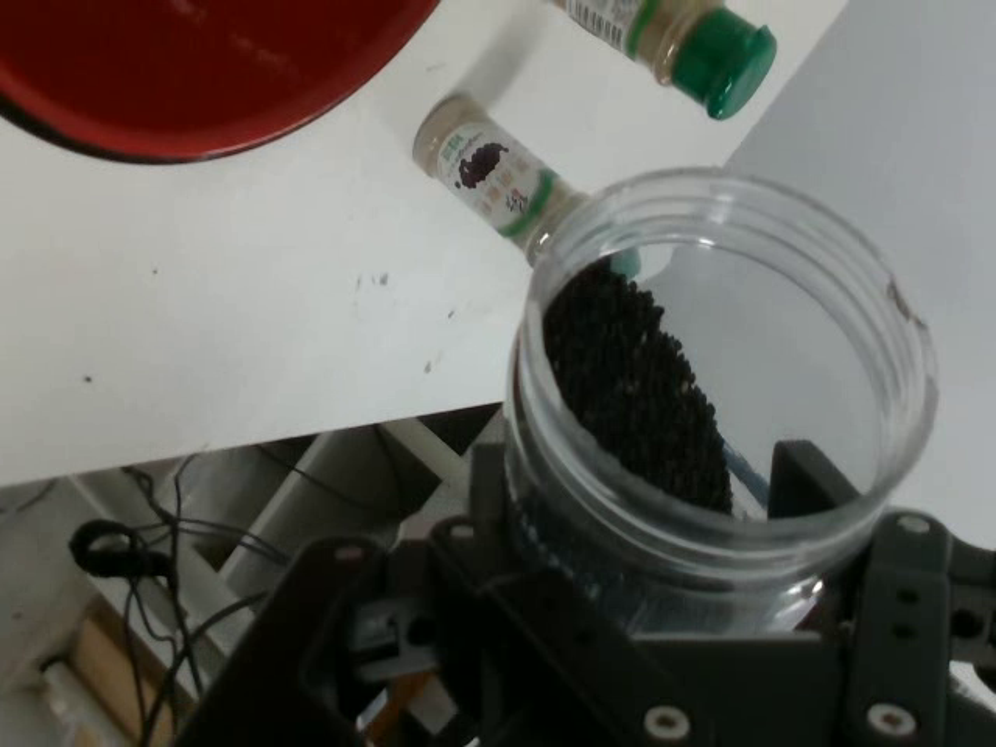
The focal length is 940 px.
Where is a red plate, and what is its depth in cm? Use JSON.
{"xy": [119, 78], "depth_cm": 20.8}
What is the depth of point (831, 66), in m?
0.894
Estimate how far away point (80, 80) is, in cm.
19.7
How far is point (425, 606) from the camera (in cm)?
13.8
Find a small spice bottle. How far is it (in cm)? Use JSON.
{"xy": [461, 148], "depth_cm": 39.6}
